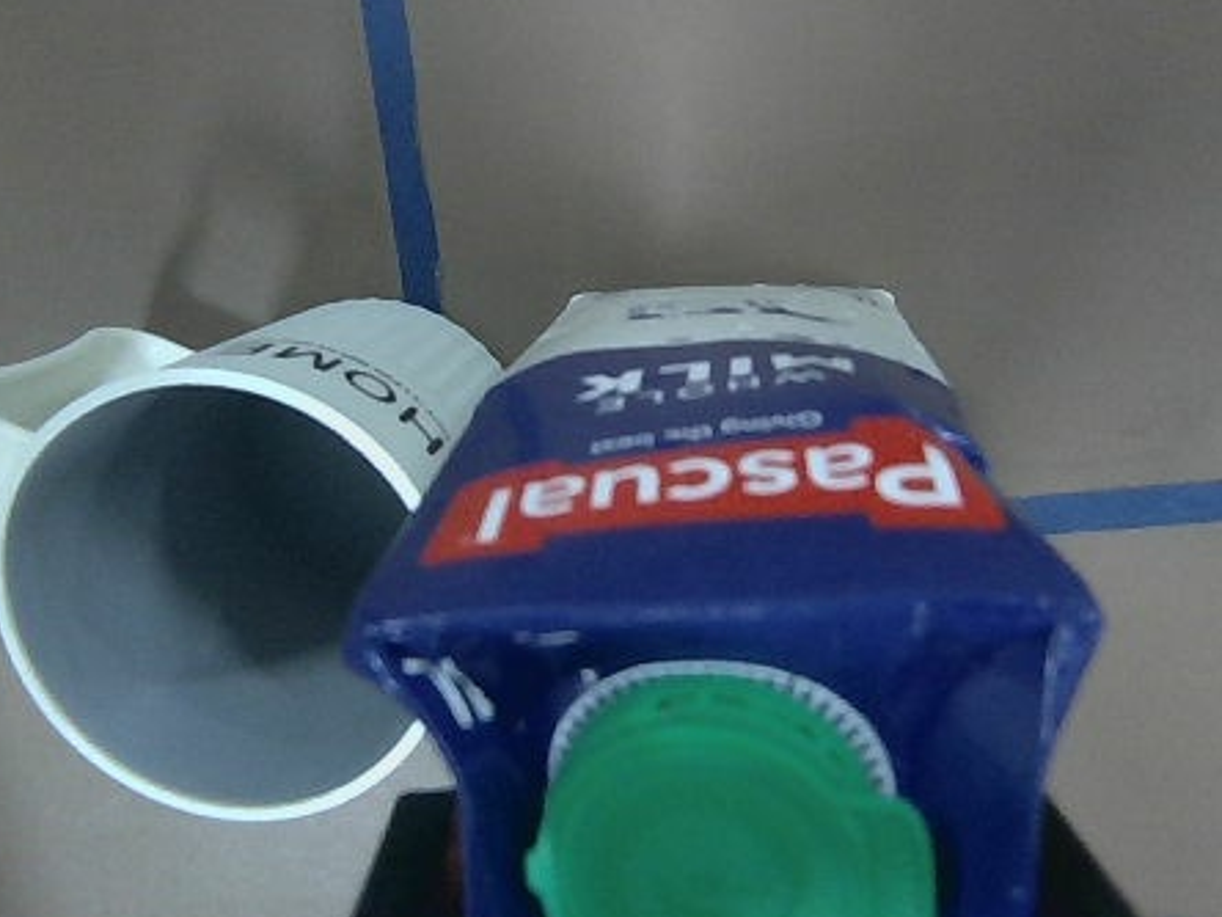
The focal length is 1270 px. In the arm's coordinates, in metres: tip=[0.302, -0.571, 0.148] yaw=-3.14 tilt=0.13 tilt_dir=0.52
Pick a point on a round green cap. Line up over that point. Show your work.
Round green cap: at (722, 868)
Spot straight below the gripper: (745, 529)
Error right in the image ≈ 0.002 m
Error up in the image ≈ 0.024 m (measured in the arm's xy plane; from this camera angle, the point appears below the landing spot)
Image right, in the arm's axes = (cos(yaw), sin(yaw)) = (cos(-3.14), sin(-3.14)) = (-1.000, -0.002)
Image up, in the arm's axes = (-sin(yaw), cos(yaw)) = (0.002, -1.000)
Move = error right × image right + error up × image up = 0.002 × (-1.000, -0.002) + 0.024 × (0.002, -1.000) = (-0.002, -0.024) m
Target = tip + move = (0.302, -0.571) + (-0.002, -0.024) = (0.300, -0.595) m
Length of the move = √((-0.002)² + (-0.024)²) = 0.024 m
Lined up to begin with (within 0.02 m)? 0.024 ≥ 0.02, so no
